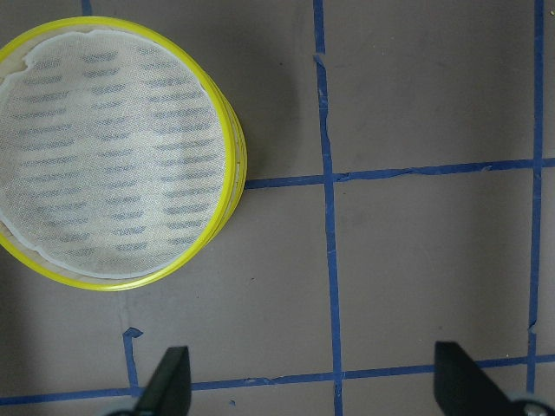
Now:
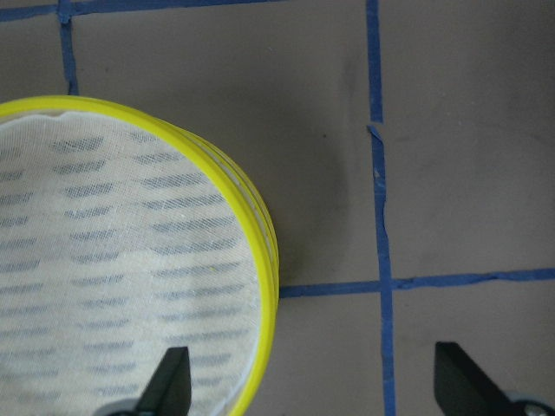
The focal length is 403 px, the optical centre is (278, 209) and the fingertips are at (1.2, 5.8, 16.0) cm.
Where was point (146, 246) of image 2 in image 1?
[149, 128]
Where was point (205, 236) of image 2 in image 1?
[189, 120]
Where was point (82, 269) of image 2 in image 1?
[105, 144]
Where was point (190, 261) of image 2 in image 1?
[179, 138]
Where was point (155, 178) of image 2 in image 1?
[154, 80]
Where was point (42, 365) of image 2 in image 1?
[77, 214]
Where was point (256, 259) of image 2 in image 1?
[224, 135]
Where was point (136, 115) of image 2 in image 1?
[144, 29]
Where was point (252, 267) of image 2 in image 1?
[222, 141]
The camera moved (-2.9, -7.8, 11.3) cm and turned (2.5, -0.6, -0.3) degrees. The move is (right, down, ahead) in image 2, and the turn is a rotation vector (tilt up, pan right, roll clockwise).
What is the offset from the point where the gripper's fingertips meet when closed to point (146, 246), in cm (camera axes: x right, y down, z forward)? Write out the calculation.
In image 1: (149, 128)
Lens distortion: small
Without the rotation = (149, 128) rotated by (-2.5, 0.6, 0.3) degrees = (155, 146)
Disparity in y = 146 - 246 = -100 px
Pixels from centre = 146 - 209 = -63 px
Depth = (focal length * move down - pixels from centre * move ahead) / disparity = (403 * (-7.8) - (-63) * 11.3) / (-100) = (-3143.4 - (-711.9)) / (-100) = -2431.5 / (-100) = 24.3 cm
Right of the camera = (x - centre x) * depth / focal length = (146 - 278) * 24.3 / 403 = -8.0 cm
Down from the camera = (y - centre y) * depth / focal length = (246 - 209) * 24.3 / 403 = 2.2 cm
Offset = (right, down, depth) - fingertips = (-8.0, 2.2, 24.3) - (1.2, 5.8, 16.0) = (-9.2, -3.6, 8.3) cm
Between the fingers? no
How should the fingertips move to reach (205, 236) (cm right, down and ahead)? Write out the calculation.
In image 1: (189, 120)
Lens distortion: small
Without the rotation = (189, 120) rotated by (-2.5, 0.6, 0.3) degrees = (195, 138)
Disparity in y = 138 - 236 = -98 px
Pixels from centre = 138 - 209 = -71 px
Depth = (focal length * move down - pixels from centre * move ahead) / disparity = (403 * (-7.8) - (-71) * 11.3) / (-98) = (-3143.4 - (-802.3)) / (-98) = -2341.1 / (-98) = 23.9 cm
Right of the camera = (x - centre x) * depth / focal length = (205 - 278) * 23.9 / 403 = -4.3 cm
Down from the camera = (y - centre y) * depth / focal length = (236 - 209) * 23.9 / 403 = 1.6 cm
Offset = (right, down, depth) - fingertips = (-4.3, 1.6, 23.9) - (1.2, 5.8, 16.0) = (-5.5, -4.2, 7.9) cm
Between the fingers? no
